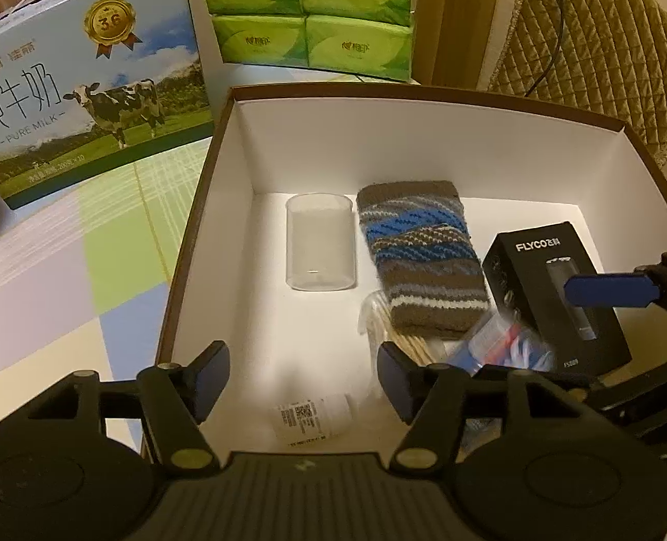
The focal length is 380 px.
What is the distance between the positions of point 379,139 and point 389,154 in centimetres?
1.8

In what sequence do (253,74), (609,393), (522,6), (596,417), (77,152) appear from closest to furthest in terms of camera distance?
(596,417) < (609,393) < (77,152) < (253,74) < (522,6)

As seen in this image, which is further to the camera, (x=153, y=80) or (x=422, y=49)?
(x=422, y=49)

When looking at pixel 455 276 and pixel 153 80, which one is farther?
pixel 153 80

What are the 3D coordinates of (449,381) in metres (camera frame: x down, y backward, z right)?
(0.029, -0.095, 0.031)

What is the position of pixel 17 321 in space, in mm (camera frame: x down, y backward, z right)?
(51, -262, -287)

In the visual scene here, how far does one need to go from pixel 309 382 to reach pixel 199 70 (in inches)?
11.59

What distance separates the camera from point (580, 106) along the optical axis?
59.0cm

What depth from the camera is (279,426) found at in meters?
0.216

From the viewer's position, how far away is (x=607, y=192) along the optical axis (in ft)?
0.955

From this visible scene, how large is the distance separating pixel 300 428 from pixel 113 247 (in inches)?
9.12

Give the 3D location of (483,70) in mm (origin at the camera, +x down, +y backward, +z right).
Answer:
(-489, -809, 380)

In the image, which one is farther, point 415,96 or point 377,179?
point 377,179

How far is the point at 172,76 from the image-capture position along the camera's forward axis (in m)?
0.306

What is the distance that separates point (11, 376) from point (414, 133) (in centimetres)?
39.5

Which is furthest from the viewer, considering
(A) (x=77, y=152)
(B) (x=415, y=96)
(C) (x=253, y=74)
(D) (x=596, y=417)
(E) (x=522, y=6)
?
(E) (x=522, y=6)

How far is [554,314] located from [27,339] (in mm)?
421

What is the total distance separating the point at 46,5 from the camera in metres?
0.197

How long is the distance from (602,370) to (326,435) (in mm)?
192

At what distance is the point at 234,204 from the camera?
265mm

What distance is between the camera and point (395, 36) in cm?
38.4

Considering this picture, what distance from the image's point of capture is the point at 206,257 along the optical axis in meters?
0.202

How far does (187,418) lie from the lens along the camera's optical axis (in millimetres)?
73
